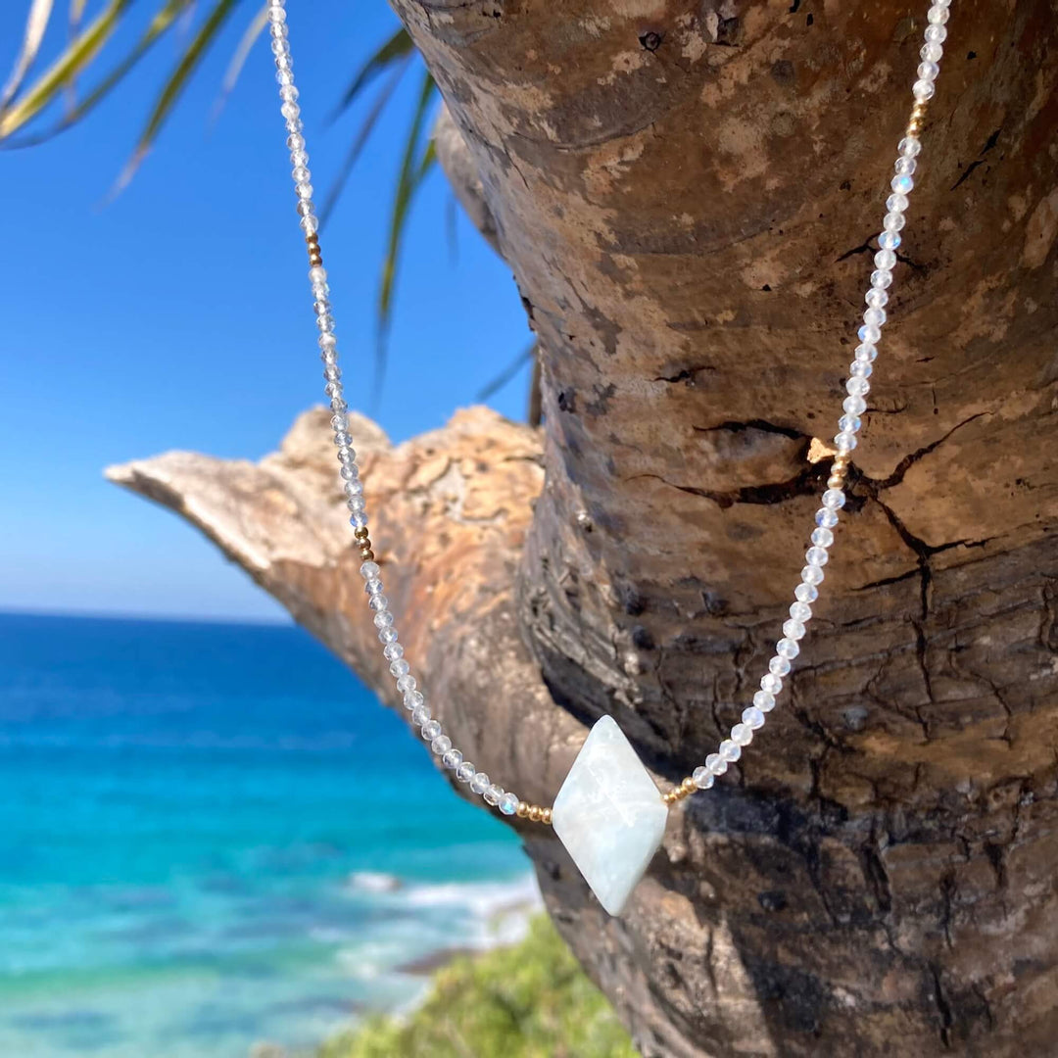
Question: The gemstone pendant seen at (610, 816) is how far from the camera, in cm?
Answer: Around 19.8 cm

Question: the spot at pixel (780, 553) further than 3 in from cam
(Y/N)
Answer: Y

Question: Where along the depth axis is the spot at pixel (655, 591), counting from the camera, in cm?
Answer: Around 19.6 cm

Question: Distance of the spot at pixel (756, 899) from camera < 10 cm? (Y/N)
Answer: N

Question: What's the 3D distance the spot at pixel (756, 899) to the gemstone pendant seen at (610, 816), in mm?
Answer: Around 24 mm

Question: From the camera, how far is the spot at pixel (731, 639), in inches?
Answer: Around 7.6 in

